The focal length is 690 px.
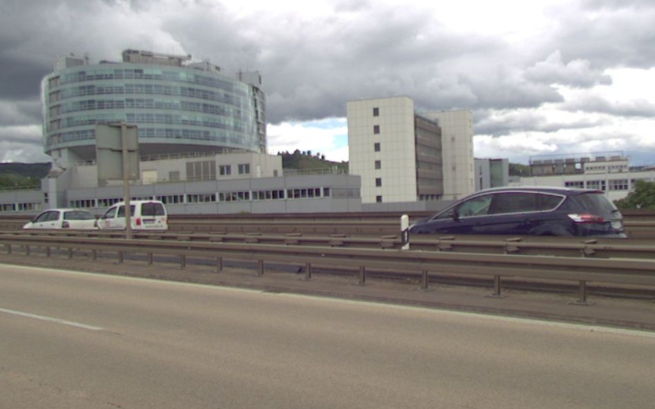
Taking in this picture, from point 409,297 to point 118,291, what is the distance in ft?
17.9

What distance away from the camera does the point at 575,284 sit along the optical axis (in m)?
10.2

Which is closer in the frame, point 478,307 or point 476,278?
point 478,307

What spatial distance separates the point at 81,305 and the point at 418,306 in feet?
17.3

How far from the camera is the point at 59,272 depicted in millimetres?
16678

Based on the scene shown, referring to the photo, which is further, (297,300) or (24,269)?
(24,269)

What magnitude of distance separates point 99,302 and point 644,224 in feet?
30.2

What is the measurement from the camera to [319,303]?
414 inches

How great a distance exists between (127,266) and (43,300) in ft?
16.5

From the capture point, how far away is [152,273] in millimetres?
14994

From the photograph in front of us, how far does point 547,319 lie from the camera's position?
870 cm

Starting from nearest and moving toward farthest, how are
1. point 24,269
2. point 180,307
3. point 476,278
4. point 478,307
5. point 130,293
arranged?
point 478,307
point 180,307
point 476,278
point 130,293
point 24,269

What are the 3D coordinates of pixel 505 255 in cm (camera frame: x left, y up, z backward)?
(-298, -83, -1155)

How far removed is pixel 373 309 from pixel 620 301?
3378 mm

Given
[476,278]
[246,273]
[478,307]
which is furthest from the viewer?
[246,273]

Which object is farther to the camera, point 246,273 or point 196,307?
point 246,273

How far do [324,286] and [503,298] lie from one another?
3336mm

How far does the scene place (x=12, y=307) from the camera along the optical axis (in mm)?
10849

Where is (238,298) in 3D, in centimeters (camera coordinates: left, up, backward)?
(145, -149, -1124)

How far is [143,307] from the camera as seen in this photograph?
1047cm

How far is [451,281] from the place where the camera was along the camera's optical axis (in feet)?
38.1

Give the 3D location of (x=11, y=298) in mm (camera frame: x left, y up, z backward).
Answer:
(5451, -1575, -11937)

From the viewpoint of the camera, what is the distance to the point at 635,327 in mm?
8091
